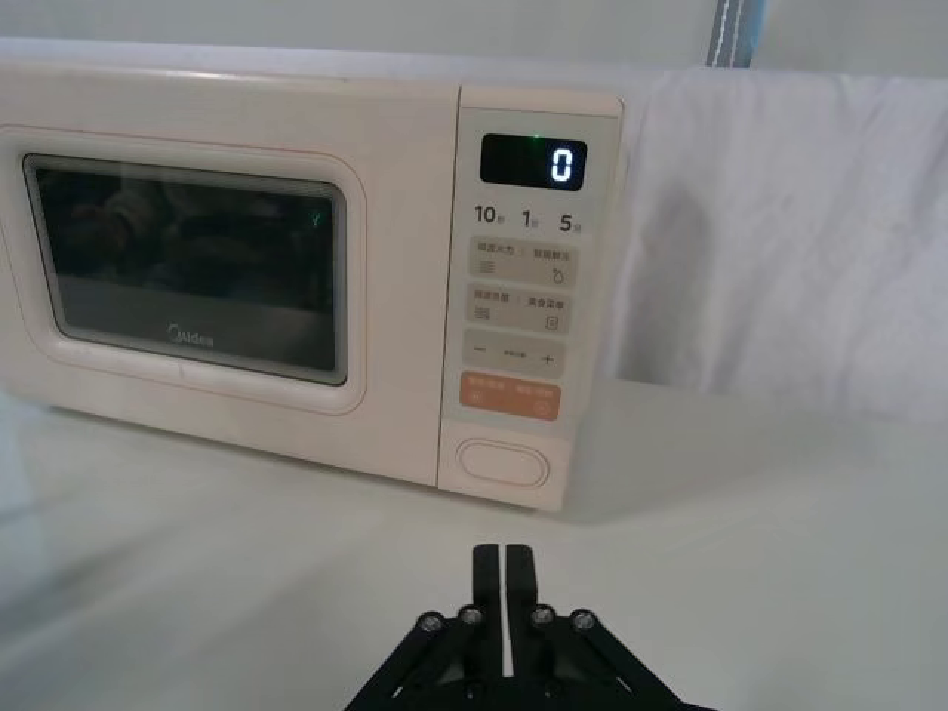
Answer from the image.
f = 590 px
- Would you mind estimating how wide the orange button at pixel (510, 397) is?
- About 0.9 in.
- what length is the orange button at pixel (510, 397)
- About 2.3 in.
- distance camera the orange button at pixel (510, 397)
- About 13.4 in.
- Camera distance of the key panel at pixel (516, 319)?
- About 12.7 in.
